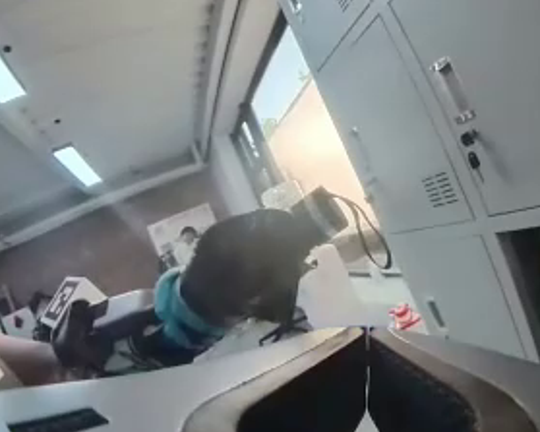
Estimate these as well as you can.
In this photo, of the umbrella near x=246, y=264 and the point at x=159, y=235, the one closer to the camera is the umbrella near x=246, y=264.
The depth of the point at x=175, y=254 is 3.88 m.
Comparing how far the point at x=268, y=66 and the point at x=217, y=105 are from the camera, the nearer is the point at x=268, y=66.
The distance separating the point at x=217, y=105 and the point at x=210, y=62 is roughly 0.75 m.
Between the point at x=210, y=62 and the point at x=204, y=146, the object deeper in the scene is the point at x=204, y=146.
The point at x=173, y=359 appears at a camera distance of 0.28 m.
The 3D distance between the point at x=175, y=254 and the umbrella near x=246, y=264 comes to 3.87 m.
